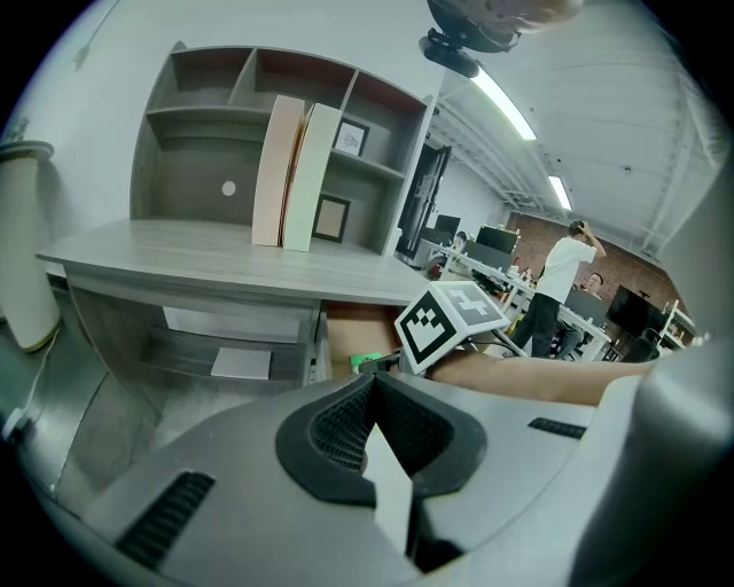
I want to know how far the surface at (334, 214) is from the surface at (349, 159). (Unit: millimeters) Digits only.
192
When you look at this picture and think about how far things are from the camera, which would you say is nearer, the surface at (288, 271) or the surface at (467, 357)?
surface at (467, 357)
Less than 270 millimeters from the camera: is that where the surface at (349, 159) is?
no
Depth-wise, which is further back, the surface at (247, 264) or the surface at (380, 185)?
surface at (380, 185)
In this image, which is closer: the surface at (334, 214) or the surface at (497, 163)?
surface at (334, 214)
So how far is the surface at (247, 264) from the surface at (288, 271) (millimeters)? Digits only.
69
